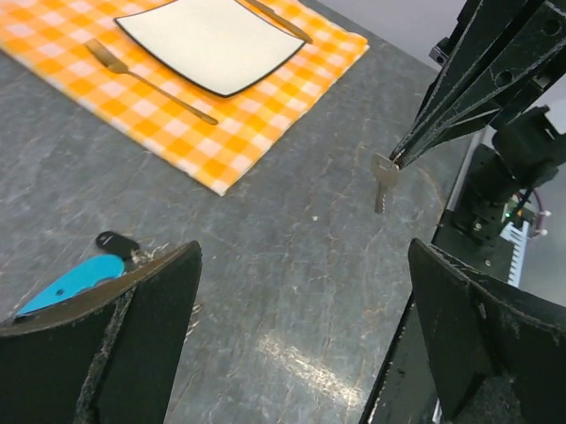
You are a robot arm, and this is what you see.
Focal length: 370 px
If this photo were flipped vertically, which side of the small key near 384,169 would the curved blue tag near 104,268 appear on, left or right? Left
If you cut the photo vertically between the curved blue tag near 104,268 and the small key near 384,169, would the small key near 384,169 be on the left-hand piece? No
If the image is covered over from the bottom upward, is the small key near 384,169 hidden before the curved blue tag near 104,268? No
